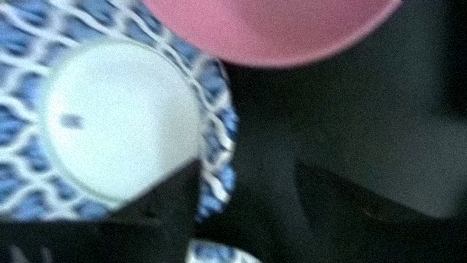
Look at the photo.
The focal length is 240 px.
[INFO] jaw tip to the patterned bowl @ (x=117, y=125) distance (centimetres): 13.4
